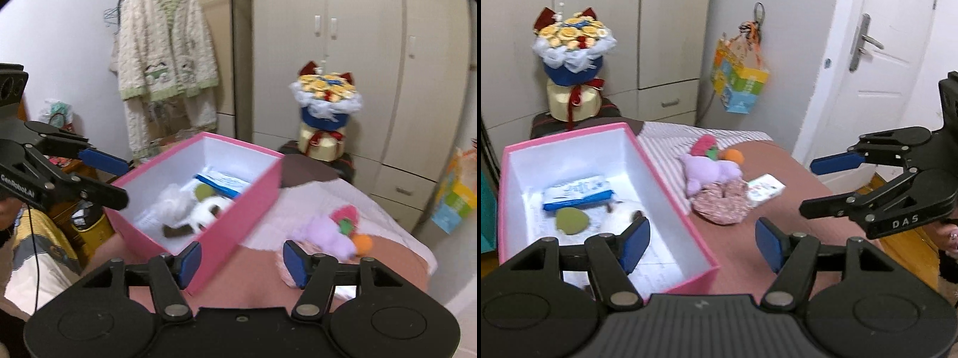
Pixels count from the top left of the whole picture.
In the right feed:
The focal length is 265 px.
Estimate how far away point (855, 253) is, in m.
0.077
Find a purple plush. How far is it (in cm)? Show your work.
Pixel: (711, 172)
Edge pixels: (684, 176), (738, 165)
Size in the image = √((738 − 684)² + (176 − 165)²) = 55 px
Actual size ≈ 10.3 cm
Depth = focal length × actual size / size in the image = 265 × 10.3 / 55 = 49.6 cm
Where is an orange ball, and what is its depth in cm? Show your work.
Pixel: (733, 156)
Edge pixels: (722, 152), (744, 159)
Size in the image = √((744 − 722)² + (159 − 152)²) = 23 px
Actual size ≈ 4.6 cm
Depth = focal length × actual size / size in the image = 265 × 4.6 / 23 = 53.0 cm
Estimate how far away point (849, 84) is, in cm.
84.9
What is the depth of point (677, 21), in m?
1.068
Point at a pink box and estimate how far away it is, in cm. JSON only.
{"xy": [520, 162], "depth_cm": 35.1}
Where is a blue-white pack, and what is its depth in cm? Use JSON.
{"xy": [577, 192], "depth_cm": 38.4}
